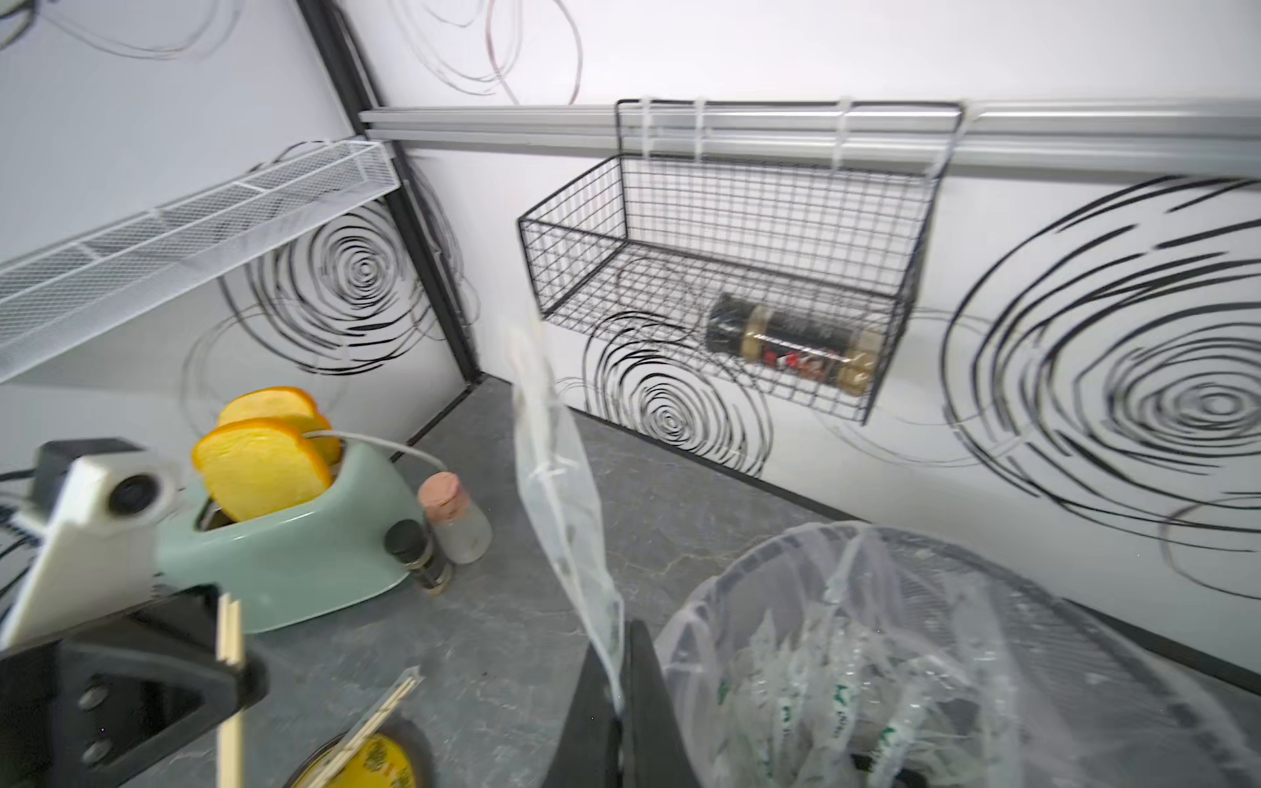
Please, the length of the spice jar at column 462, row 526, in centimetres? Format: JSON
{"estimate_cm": 12.1}

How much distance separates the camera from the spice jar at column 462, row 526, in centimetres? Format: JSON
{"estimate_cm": 53.7}

